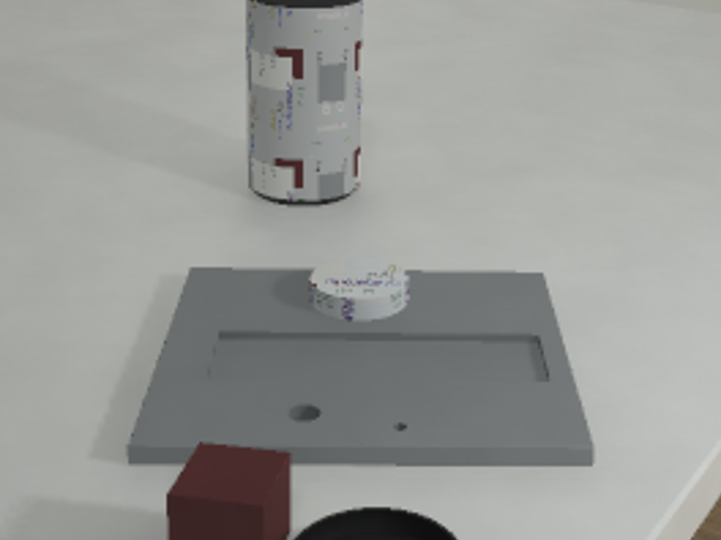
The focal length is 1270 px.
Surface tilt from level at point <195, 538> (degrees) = 90
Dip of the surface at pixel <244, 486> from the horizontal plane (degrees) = 0
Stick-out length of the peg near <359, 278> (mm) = 11
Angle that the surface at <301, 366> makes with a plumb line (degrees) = 85
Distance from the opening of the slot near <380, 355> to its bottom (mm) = 4
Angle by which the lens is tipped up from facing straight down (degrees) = 66
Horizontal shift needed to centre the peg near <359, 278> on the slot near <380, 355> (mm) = 58
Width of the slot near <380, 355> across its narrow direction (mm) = 43
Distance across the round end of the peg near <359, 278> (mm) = 46
